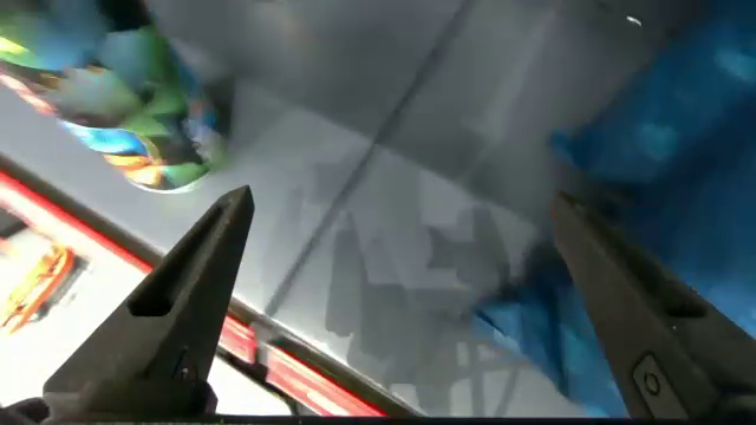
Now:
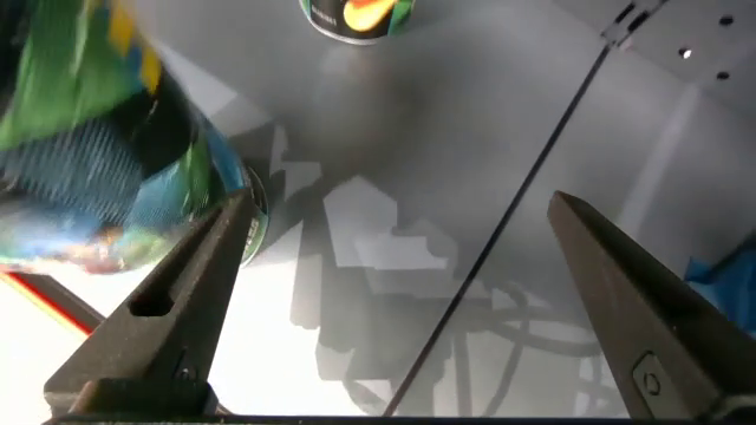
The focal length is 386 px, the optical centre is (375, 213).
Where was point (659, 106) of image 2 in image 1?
[525, 20]
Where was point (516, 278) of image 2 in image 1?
[403, 154]
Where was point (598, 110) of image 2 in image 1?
[473, 27]
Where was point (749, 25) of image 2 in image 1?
out of view
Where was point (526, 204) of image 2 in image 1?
[411, 101]
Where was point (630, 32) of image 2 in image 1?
out of view
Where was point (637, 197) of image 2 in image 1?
[507, 89]
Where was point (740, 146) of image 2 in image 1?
[593, 44]
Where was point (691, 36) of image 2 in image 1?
out of view
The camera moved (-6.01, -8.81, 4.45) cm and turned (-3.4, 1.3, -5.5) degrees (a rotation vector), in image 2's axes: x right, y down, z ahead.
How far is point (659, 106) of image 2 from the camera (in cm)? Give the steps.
In image 1: (525, 20)
Lens distortion: small
Corrected for the turn = (525, 20) rotated by (3.4, -1.3, 5.5) degrees = (539, 8)
Shift in x = 539 - 659 = -120 px
Pixels from centre = 539 - 375 = 164 px
Depth = (focal length * move right - pixels from centre * move ahead) / shift = (386 * (-6.01) - 164 * 4.45) / (-120) = (-2319.86 - 729.8) / (-120) = -3049.66 / (-120) = 25.4 cm
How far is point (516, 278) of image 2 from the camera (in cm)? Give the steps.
In image 1: (403, 154)
Lens distortion: small
Corrected for the turn = (403, 154) rotated by (3.4, -1.3, 5.5) degrees = (401, 133)
Shift in y = 133 - 278 = -145 px
Pixels from centre = 133 - 213 = -80 px
Depth = (focal length * move down - pixels from centre * move ahead) / shift = (386 * (-8.81) - (-80) * 4.45) / (-145) = (-3400.66 - (-356)) / (-145) = -3044.66 / (-145) = 21.0 cm
